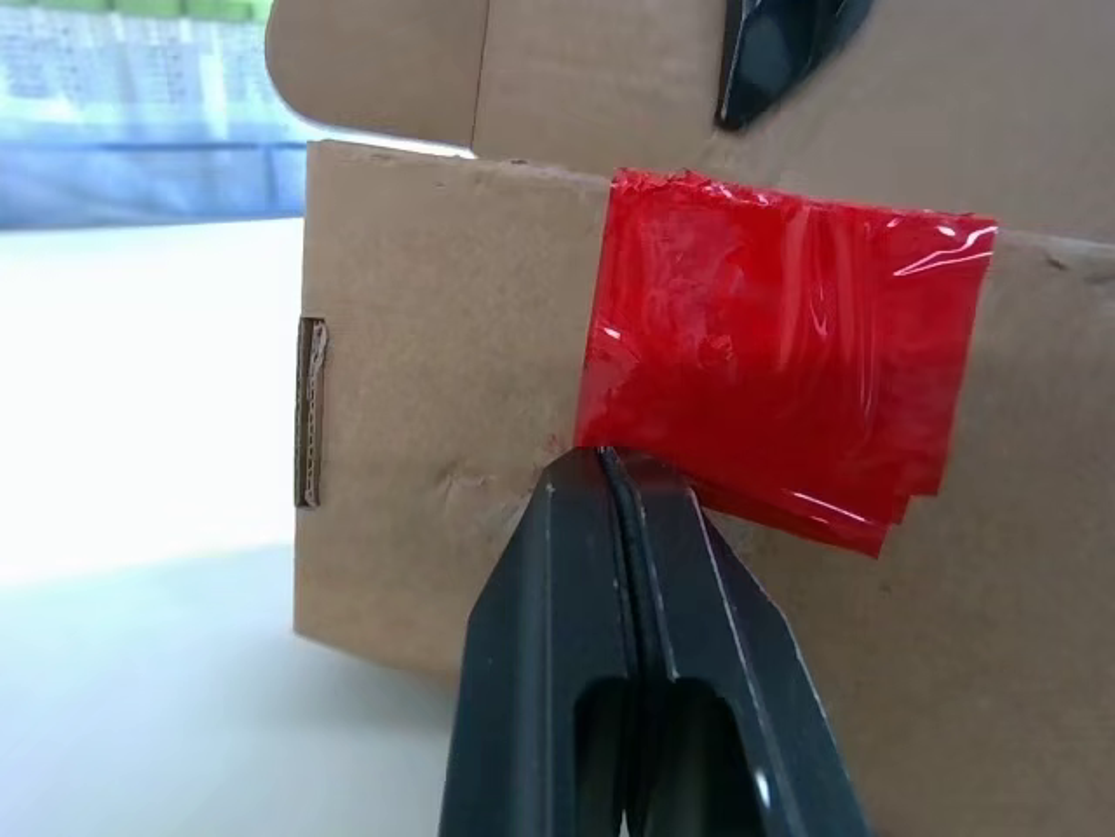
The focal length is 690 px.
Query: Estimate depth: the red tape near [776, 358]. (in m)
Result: Roughly 0.090 m
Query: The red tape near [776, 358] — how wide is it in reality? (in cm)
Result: Roughly 4.7 cm
